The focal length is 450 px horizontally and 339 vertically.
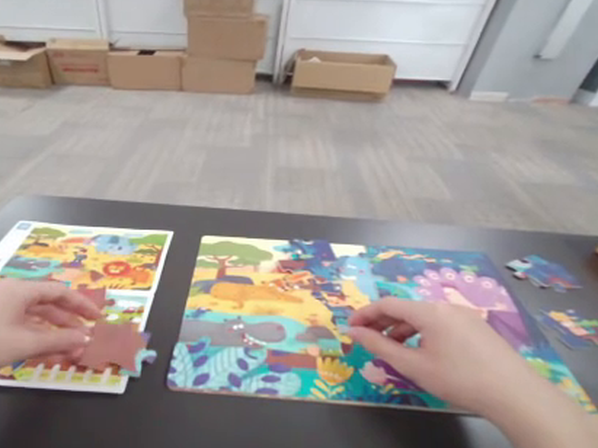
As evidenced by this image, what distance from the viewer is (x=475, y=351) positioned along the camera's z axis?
0.300 m

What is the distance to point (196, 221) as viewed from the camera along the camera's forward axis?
1.501 metres

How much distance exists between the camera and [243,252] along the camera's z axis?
481 mm

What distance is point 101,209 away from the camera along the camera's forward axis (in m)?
1.468

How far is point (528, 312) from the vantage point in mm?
463

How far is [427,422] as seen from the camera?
341mm

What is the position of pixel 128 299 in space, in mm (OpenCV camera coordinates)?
(-158, 92, 396)

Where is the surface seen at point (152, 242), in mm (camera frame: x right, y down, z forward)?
(-162, 27, 474)

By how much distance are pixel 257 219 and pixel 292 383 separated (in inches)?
47.99

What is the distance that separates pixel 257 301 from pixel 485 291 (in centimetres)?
22.5

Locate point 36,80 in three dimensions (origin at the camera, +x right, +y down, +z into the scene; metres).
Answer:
(-1.566, -1.133, 2.424)

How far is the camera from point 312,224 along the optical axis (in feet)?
5.179

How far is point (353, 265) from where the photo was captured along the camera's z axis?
1.599ft

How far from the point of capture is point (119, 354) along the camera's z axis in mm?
334
